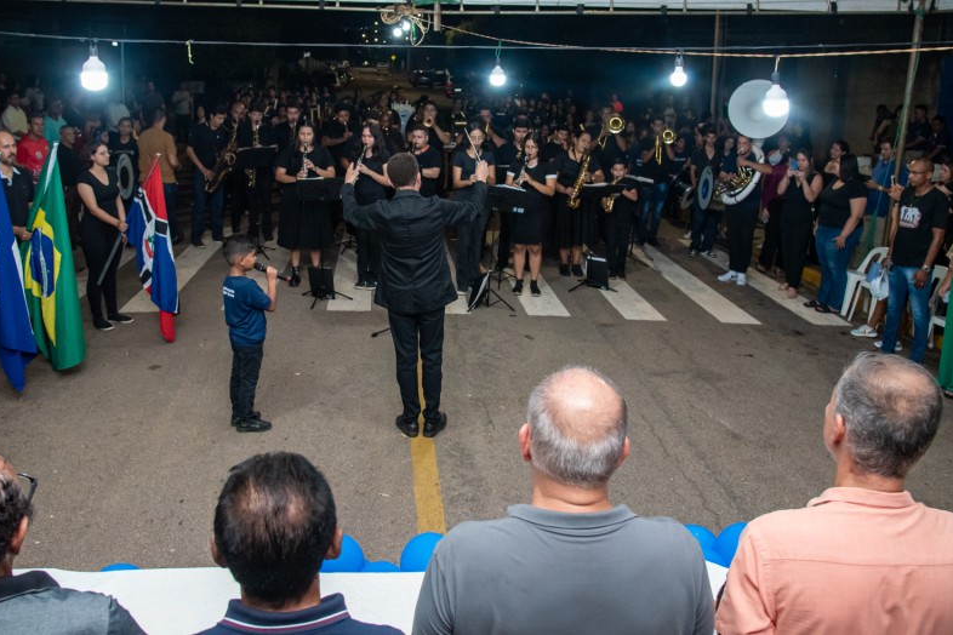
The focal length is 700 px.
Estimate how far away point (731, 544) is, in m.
3.154
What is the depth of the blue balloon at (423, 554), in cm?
295.1
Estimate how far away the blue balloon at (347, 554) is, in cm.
290.6
